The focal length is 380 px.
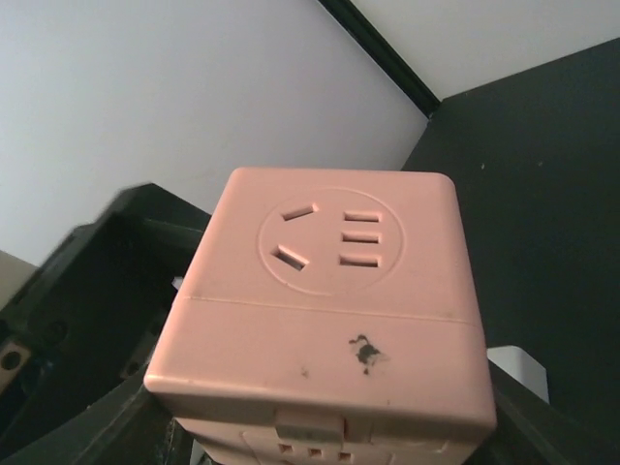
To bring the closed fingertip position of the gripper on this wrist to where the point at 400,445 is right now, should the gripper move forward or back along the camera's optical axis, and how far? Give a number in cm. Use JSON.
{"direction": "back", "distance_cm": 2.2}

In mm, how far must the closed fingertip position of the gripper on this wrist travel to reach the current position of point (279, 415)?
26

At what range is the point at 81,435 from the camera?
0.232 feet

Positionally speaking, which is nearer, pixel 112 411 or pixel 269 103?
pixel 112 411

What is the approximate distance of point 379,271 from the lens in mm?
82

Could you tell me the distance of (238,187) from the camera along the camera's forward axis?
0.333 ft

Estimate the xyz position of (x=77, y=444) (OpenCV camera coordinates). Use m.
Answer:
(-0.042, 0.039, 0.069)

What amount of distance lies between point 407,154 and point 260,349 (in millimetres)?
781

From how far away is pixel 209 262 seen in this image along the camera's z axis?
86 mm

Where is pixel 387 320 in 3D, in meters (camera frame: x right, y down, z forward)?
(0.016, 0.017, 0.074)

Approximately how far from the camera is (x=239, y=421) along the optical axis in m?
0.076

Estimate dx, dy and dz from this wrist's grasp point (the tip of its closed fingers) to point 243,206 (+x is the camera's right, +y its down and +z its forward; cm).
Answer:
(-1.9, -4.0, 0.1)

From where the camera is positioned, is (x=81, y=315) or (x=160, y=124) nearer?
(x=81, y=315)

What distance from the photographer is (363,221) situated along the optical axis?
92mm

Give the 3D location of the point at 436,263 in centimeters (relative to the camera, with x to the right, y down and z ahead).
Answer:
(2.8, 0.7, 8.2)

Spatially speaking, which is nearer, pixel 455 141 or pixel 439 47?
pixel 455 141

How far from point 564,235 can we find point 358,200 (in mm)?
363

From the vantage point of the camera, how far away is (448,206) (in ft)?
0.307

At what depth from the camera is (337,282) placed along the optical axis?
8.0 centimetres

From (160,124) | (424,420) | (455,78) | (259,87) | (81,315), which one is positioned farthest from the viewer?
(455,78)

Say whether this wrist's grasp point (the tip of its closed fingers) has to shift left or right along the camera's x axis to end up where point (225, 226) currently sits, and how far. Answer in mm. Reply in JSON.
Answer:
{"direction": "left", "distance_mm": 23}

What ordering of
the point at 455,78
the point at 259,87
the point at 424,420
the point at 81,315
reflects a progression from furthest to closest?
the point at 455,78 > the point at 259,87 > the point at 81,315 > the point at 424,420

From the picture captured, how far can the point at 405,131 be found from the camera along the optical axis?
31.14 inches

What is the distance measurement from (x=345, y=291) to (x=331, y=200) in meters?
0.027

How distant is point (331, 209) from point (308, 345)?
0.036 m

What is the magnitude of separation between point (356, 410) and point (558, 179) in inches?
17.66

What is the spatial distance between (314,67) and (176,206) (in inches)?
24.67
